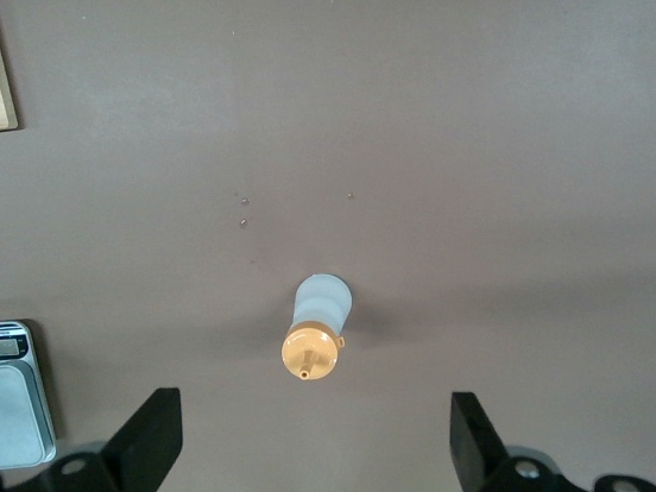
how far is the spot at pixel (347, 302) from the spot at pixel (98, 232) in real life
It's about 32.8 cm.

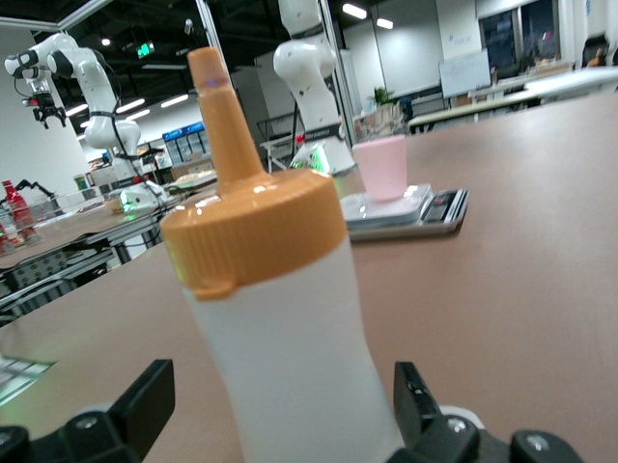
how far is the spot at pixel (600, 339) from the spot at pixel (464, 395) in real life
It's about 9.7 cm.

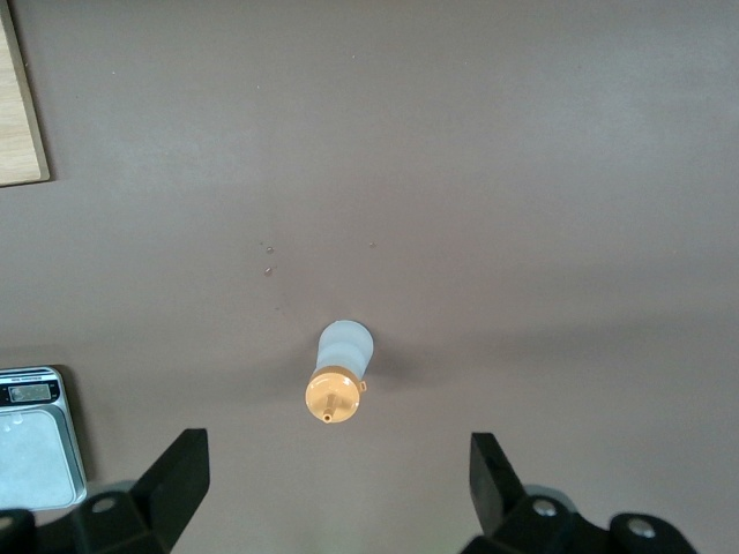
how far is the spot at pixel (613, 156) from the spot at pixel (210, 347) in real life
It's about 56.3 cm.

